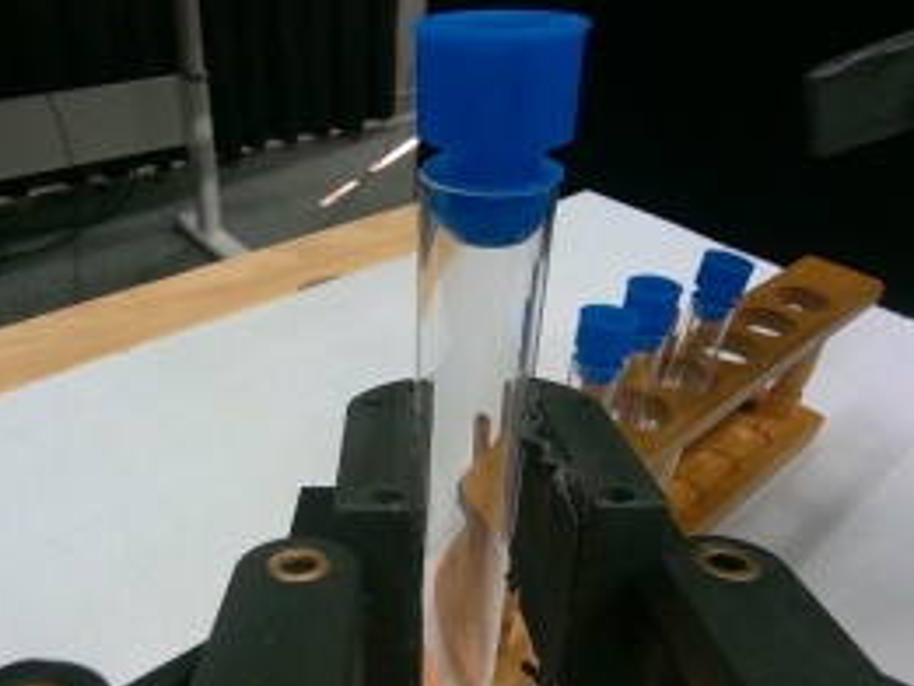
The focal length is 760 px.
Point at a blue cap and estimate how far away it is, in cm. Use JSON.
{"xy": [611, 323], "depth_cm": 20.8}
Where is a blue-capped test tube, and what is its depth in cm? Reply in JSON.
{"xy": [495, 57], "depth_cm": 5.7}
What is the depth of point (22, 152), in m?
1.58
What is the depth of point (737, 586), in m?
0.07
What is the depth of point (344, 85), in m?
2.56
